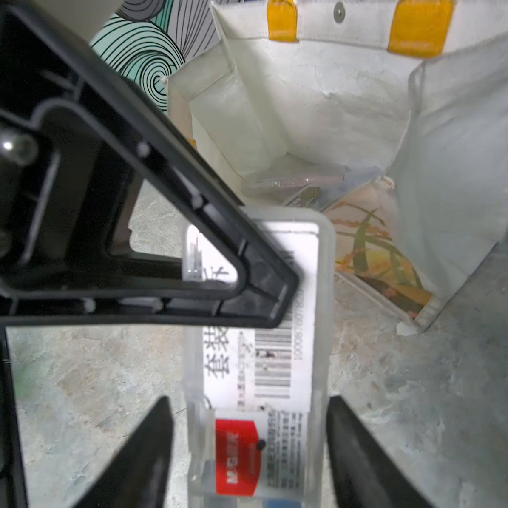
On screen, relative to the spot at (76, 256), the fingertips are lower.
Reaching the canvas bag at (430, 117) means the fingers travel 11 cm to the right, 8 cm up and 13 cm forward.
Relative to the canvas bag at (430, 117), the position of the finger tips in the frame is lower.
